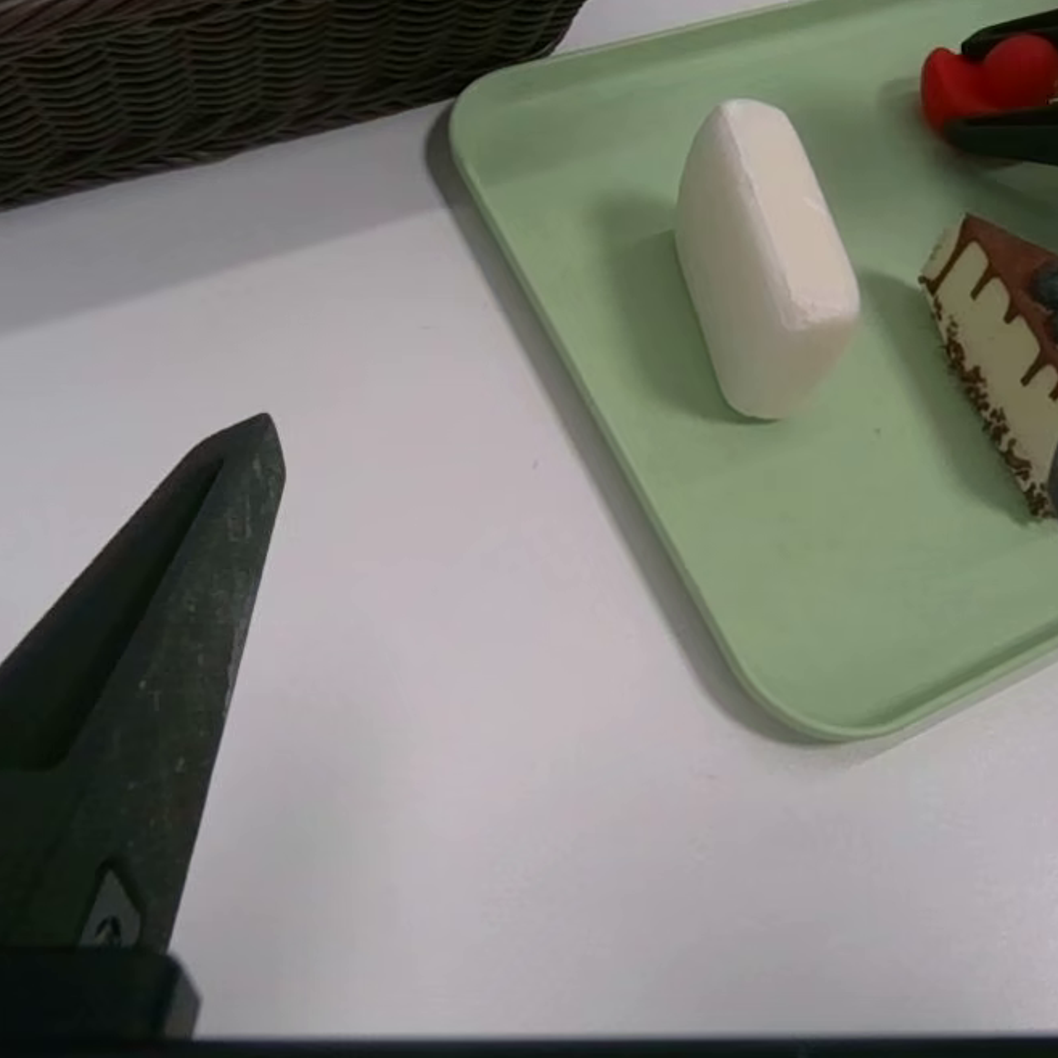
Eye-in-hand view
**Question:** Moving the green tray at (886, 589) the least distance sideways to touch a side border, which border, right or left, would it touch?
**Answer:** right

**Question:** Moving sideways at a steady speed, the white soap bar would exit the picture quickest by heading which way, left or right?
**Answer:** right

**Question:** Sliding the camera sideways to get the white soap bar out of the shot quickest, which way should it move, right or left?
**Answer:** left

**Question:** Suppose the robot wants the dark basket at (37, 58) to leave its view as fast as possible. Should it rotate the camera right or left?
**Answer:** right

